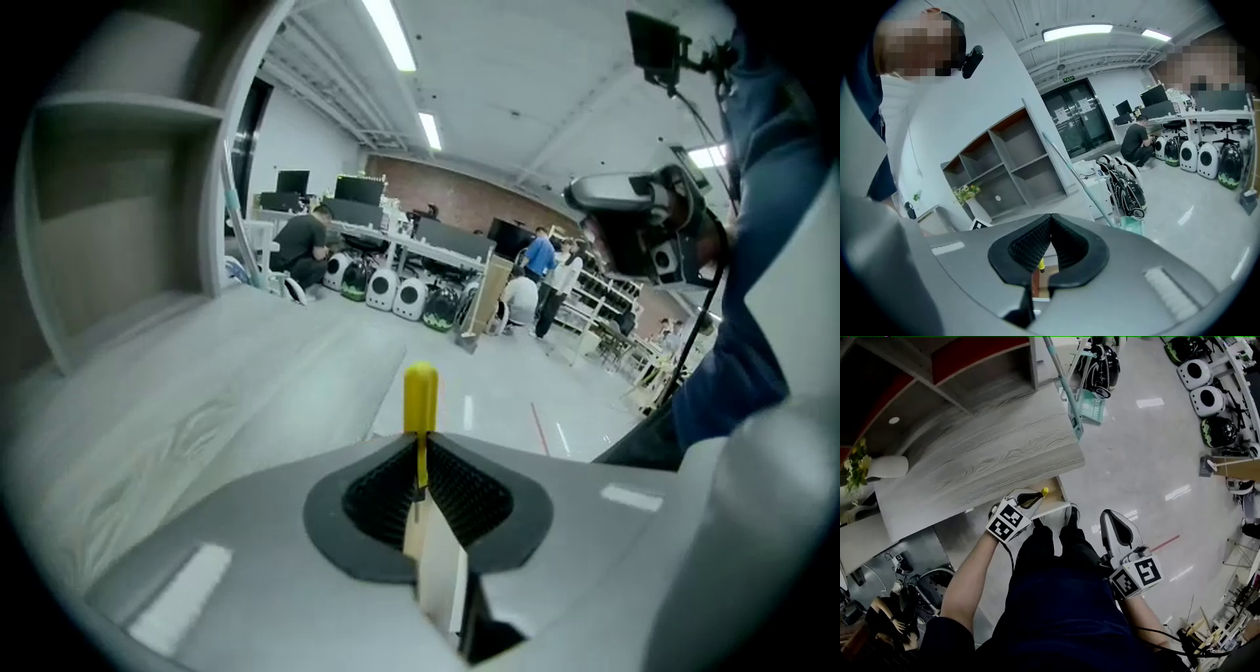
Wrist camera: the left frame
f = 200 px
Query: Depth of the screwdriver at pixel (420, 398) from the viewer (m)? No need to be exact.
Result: 0.1
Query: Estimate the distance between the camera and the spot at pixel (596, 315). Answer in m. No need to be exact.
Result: 3.5
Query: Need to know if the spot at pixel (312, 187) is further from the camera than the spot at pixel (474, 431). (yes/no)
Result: yes
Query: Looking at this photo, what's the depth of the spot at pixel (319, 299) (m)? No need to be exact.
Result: 1.9
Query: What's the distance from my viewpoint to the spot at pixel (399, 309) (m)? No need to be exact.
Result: 2.1
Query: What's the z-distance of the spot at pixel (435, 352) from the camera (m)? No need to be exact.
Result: 1.7
